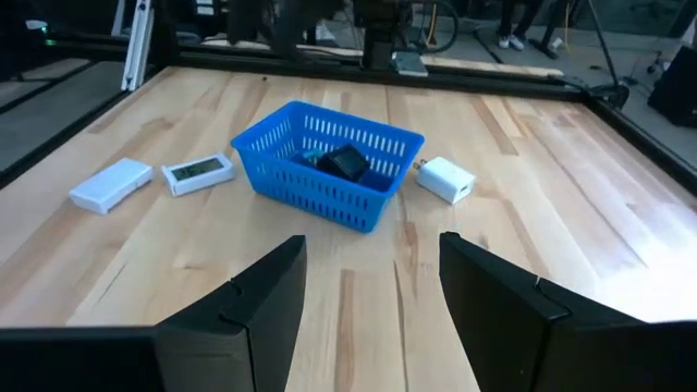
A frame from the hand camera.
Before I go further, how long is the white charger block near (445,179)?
5.8 cm
